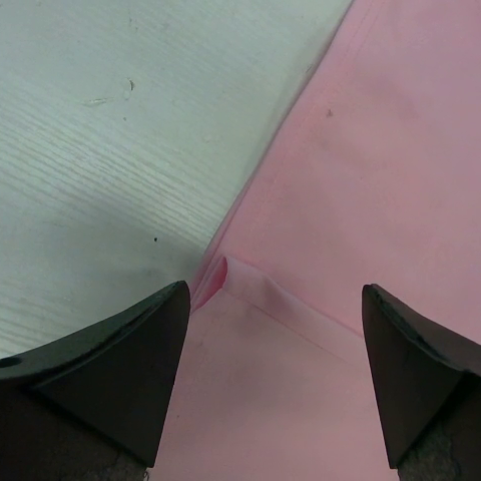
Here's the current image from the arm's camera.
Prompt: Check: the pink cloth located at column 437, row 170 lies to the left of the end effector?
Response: no

